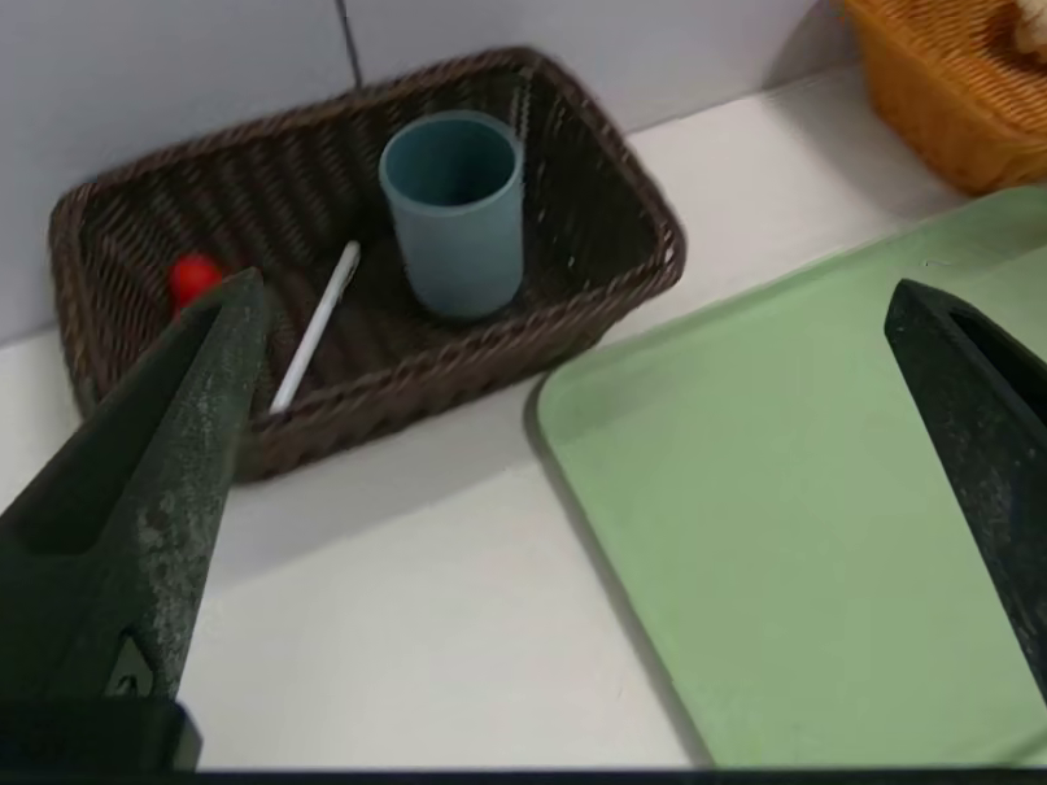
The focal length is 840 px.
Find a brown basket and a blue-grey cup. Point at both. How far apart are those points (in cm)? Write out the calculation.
Brown basket: pixel (256, 196), depth ≈ 49.1 cm
Blue-grey cup: pixel (452, 160), depth ≈ 46.5 cm
Gap in the image plane ≈ 11.8 cm
Depth gap = 49.1 - 46.5 = 2.6 cm
Total distance = √(gap in the image plane² + depth gap²) = √(11.8² + 2.6²) = 12.1 cm
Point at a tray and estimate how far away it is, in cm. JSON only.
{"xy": [734, 436], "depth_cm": 46.1}
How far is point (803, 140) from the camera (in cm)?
59.8
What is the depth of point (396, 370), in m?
0.383
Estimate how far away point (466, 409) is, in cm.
48.6
